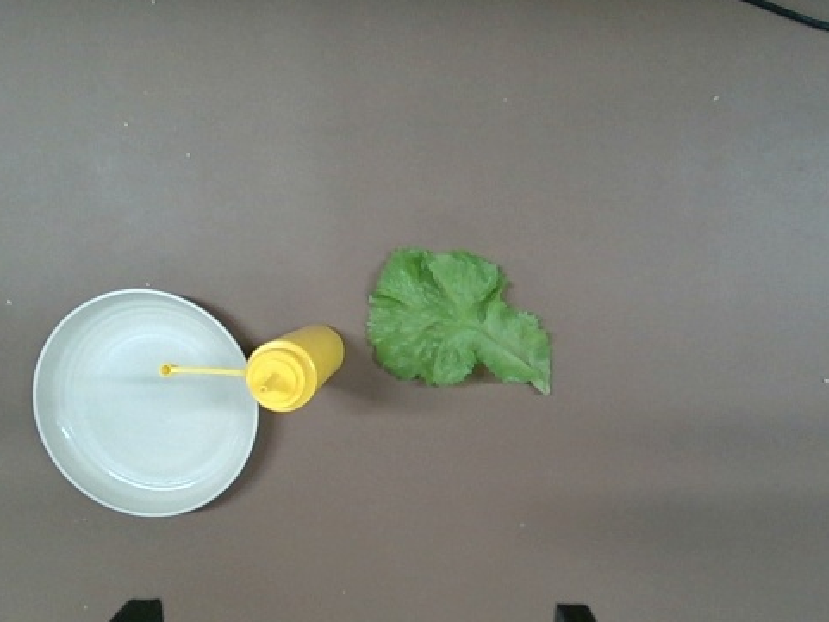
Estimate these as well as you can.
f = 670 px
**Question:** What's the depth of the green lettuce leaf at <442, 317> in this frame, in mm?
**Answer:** 553 millimeters.

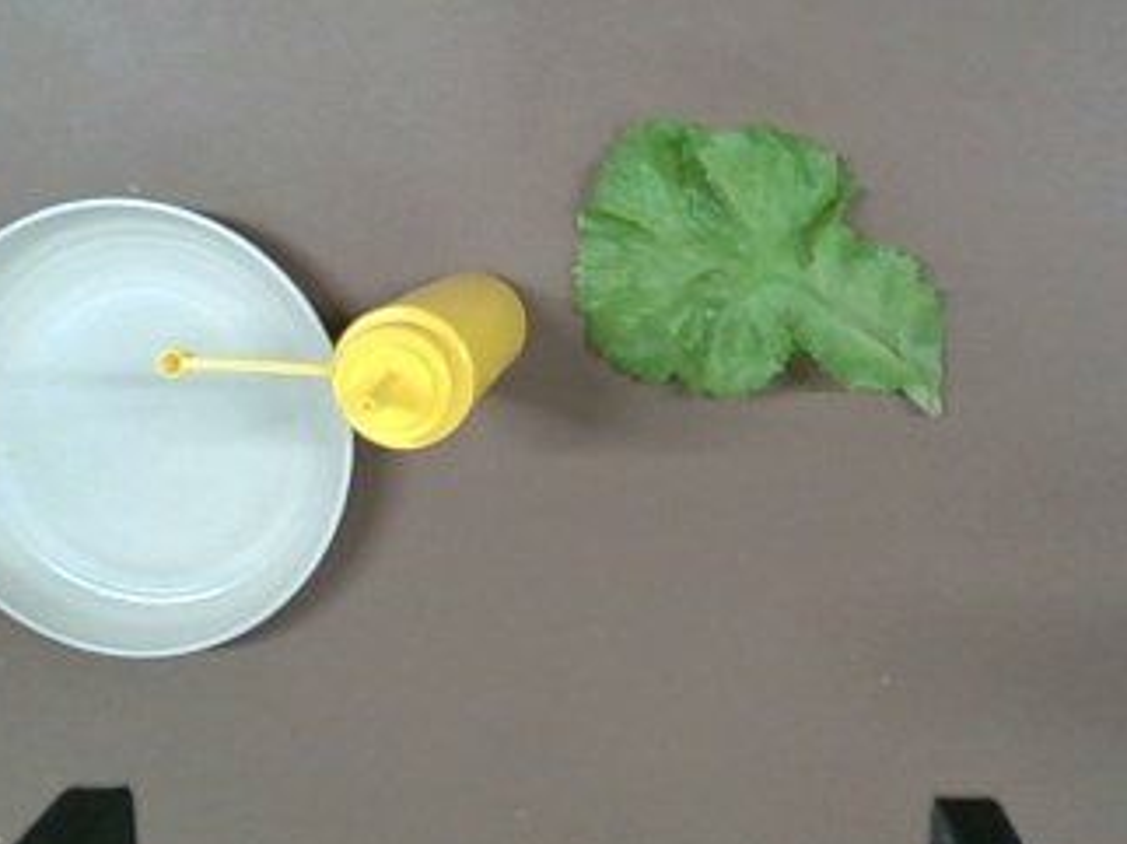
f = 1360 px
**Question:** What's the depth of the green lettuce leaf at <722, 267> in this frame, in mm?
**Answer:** 558 millimeters.

